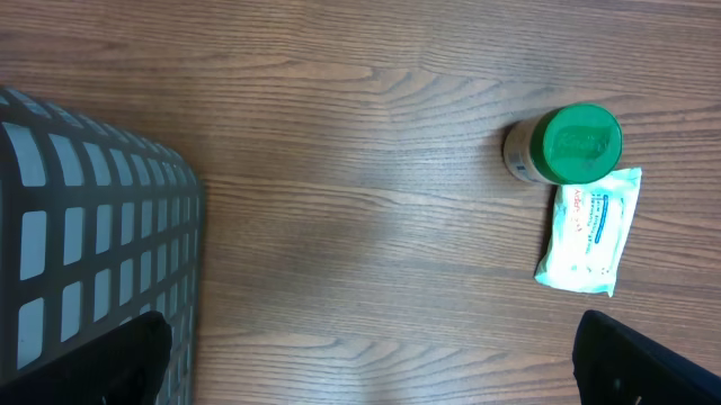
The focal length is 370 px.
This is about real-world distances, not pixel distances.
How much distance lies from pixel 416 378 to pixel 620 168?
310 millimetres

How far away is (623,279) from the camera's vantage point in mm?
388

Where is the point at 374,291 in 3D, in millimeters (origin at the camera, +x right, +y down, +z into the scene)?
(13, 94, 389)

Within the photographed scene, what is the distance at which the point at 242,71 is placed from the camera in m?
0.371

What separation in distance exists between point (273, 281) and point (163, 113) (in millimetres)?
208

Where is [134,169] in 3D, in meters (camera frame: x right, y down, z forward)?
(-0.142, -0.021, 0.226)

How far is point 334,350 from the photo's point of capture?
15.52 inches

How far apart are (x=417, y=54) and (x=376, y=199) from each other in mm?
153

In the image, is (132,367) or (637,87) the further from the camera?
(637,87)

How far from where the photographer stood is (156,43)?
0.369m

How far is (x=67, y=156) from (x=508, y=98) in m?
0.363

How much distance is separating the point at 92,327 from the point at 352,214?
9.42 inches

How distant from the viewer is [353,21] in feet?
1.206

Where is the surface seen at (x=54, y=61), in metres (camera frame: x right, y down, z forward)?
(-0.314, -0.145, 0.370)

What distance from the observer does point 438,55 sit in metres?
0.370

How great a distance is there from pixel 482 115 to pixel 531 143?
0.255 feet

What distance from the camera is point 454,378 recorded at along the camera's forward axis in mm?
397

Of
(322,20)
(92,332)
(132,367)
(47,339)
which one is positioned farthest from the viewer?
(322,20)

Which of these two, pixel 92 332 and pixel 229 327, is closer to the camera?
pixel 92 332

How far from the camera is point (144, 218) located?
23.3 centimetres

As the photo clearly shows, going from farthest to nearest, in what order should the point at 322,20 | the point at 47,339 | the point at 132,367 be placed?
the point at 322,20
the point at 47,339
the point at 132,367

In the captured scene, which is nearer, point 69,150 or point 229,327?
point 69,150

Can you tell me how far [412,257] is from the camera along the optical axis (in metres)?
0.386
